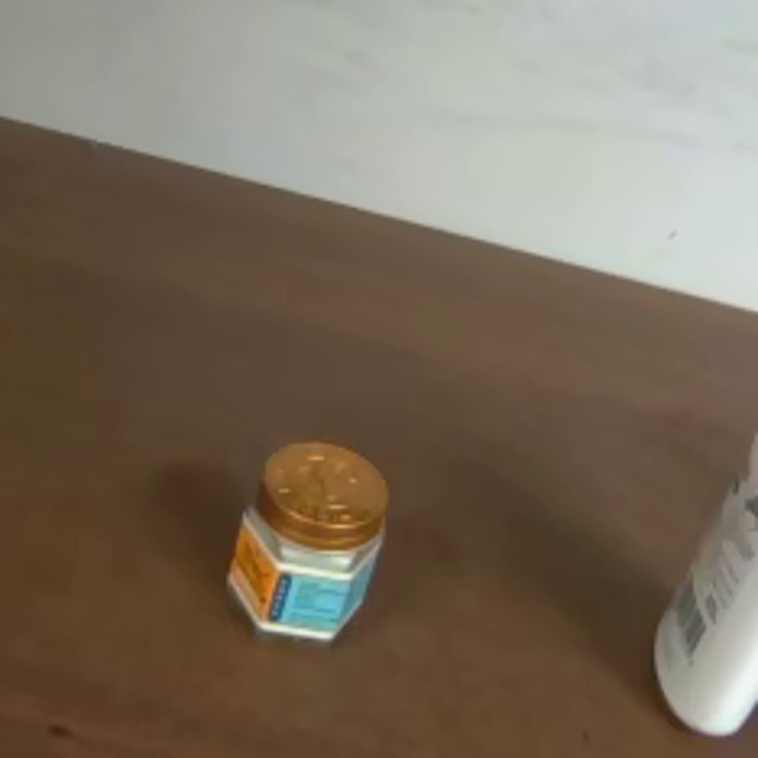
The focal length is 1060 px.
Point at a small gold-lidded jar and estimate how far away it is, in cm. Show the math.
Location: (309, 542)
Endpoints: (283, 633), (336, 446)
Apparent span = √((336 − 283)² + (633 − 446)²) = 194 px
Real span ≈ 5.8 cm
Depth = focal length × real span / apparent span = 1060 × 5.8 / 194 = 31.7 cm
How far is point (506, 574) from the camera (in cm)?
37.3
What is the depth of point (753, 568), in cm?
29.7
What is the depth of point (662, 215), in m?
0.606
